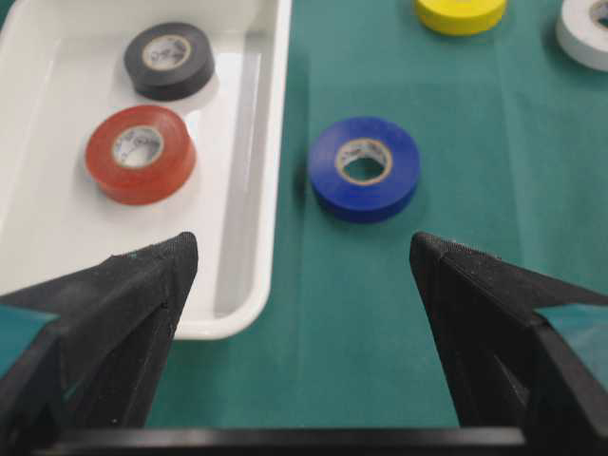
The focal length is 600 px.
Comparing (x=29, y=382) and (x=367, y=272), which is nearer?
(x=29, y=382)

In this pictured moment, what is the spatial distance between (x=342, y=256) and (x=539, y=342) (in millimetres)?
303

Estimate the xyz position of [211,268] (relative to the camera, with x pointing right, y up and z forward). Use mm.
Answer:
(-56, -30, 398)

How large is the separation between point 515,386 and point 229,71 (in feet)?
1.31

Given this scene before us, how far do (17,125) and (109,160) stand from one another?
9.7cm

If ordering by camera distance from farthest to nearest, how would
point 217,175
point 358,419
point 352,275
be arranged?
point 217,175, point 352,275, point 358,419

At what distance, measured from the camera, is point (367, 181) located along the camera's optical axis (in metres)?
0.40

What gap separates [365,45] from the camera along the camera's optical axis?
0.48m

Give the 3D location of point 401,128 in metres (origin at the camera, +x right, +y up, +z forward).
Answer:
(0.073, 0.065, 0.415)

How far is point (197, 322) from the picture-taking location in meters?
0.34

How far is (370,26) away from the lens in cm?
49.1

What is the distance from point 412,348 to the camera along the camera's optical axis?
36.1 cm

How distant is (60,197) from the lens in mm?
436

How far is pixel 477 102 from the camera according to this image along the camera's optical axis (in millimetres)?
444

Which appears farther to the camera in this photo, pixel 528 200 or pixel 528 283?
pixel 528 200

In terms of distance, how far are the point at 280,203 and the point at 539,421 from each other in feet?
1.09

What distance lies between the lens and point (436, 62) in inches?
18.34

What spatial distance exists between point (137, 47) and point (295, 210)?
190 millimetres

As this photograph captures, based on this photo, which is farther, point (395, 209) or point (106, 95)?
point (106, 95)

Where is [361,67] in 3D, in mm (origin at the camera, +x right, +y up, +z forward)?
(51, 121, 470)

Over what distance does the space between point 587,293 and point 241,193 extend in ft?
1.08

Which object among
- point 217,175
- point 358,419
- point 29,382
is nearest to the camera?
point 29,382

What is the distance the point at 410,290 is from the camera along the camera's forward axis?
1.242ft
